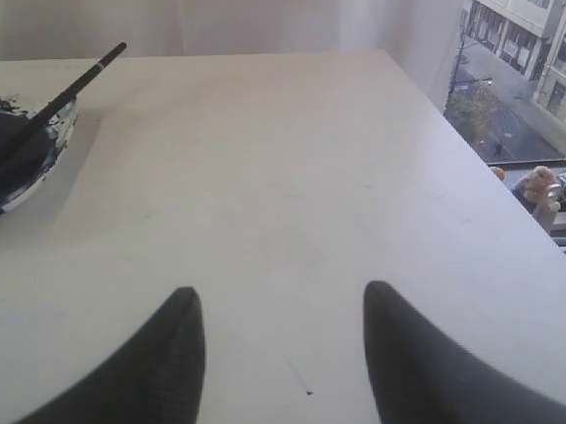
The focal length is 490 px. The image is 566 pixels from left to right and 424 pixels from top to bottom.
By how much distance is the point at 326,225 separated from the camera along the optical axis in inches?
15.53

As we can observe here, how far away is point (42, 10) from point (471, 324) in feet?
2.330

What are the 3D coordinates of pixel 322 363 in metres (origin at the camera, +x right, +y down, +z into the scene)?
(0.023, 0.089, 0.292)

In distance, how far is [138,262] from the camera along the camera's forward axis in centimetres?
35.5

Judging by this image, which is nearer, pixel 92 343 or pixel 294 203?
pixel 92 343

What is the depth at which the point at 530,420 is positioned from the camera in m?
0.064

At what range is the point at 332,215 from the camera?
405 millimetres

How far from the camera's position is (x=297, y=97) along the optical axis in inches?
23.30

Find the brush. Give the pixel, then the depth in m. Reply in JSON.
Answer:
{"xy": [52, 106], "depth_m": 0.488}

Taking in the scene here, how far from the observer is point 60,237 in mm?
375

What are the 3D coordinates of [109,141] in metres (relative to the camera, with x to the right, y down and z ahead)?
(-0.178, -0.072, 0.495)

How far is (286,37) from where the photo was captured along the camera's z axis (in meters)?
0.760

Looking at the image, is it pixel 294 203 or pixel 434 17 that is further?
pixel 434 17

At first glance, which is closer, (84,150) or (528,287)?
(528,287)

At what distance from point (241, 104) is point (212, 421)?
0.393 m

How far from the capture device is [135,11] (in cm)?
71.5

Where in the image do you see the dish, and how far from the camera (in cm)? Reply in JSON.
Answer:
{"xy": [18, 183], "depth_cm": 39.9}

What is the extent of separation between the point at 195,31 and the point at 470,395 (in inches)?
29.62

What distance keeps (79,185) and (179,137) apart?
0.117m
